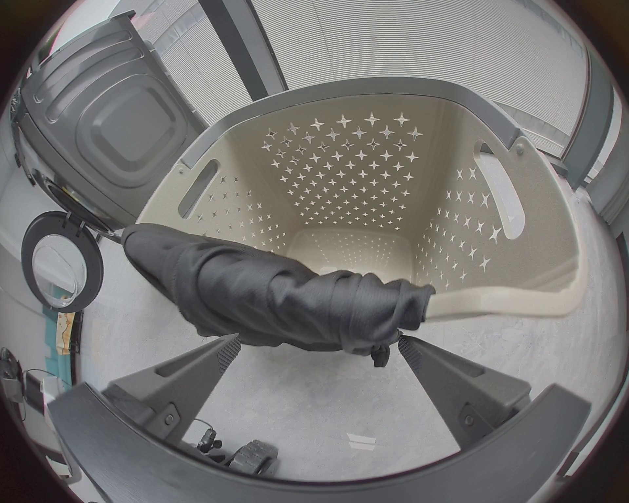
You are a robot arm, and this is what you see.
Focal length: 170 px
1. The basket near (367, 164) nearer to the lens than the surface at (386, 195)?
Yes.
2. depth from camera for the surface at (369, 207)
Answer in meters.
0.353 meters.
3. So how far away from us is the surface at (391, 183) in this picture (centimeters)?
27.6 centimeters.
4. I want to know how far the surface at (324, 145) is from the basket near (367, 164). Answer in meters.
0.079 meters.
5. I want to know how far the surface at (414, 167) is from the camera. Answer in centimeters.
23.0 centimeters.
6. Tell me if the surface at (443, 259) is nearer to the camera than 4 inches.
No.
